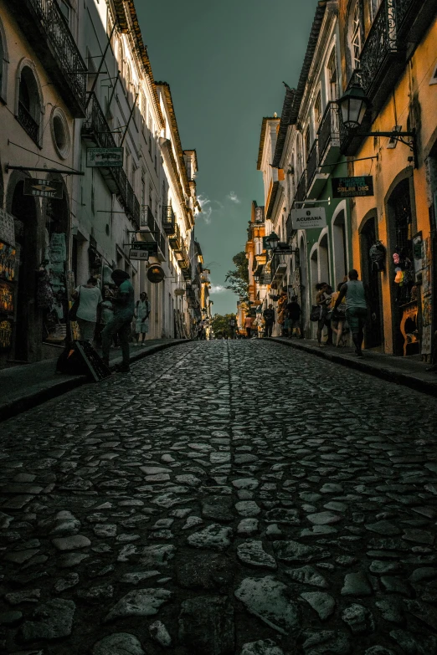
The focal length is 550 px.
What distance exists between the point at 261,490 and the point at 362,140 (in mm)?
12006

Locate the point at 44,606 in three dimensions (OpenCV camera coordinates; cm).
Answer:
(-58, 94, 186)

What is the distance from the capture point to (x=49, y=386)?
651 cm

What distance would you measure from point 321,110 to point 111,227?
8.02 metres

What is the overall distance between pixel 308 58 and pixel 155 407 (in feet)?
55.7

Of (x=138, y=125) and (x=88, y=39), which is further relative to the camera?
(x=138, y=125)

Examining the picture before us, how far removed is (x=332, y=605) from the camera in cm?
184

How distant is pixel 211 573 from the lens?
2.07 m

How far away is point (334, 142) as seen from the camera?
1498 centimetres

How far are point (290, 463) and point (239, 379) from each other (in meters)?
4.63

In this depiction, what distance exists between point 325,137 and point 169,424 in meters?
13.3

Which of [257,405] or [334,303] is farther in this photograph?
[334,303]

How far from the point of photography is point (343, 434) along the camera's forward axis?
4297 mm

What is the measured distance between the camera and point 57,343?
40.0ft

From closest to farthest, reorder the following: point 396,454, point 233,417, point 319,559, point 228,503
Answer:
point 319,559 → point 228,503 → point 396,454 → point 233,417

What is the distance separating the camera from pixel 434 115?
8828 millimetres

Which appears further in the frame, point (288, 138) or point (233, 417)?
point (288, 138)

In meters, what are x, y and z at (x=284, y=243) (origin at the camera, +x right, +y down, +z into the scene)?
(3.06, -3.90, 25.80)

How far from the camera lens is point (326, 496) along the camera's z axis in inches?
114

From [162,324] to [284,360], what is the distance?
21326mm

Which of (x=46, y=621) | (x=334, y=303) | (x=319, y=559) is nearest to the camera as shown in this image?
(x=46, y=621)

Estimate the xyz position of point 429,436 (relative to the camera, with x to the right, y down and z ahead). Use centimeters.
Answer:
(159, 82, 417)

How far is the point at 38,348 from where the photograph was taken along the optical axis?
34.9 ft
